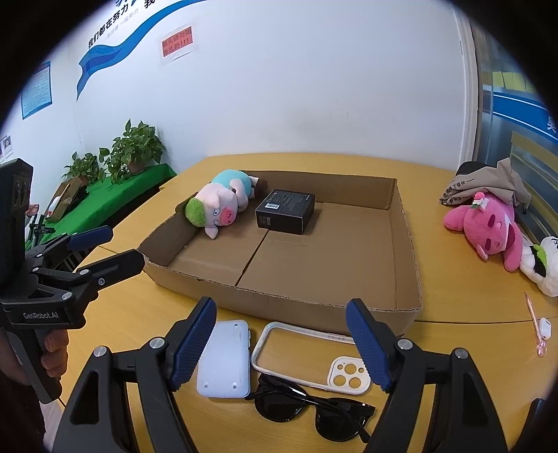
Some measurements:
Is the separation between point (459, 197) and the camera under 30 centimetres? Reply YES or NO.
NO.

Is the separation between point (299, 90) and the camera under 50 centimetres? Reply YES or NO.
NO.

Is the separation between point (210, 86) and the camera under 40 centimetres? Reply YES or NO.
NO.

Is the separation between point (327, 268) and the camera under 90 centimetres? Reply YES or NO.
YES.

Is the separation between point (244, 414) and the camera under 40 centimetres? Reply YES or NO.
YES.

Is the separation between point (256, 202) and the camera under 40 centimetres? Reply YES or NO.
NO.

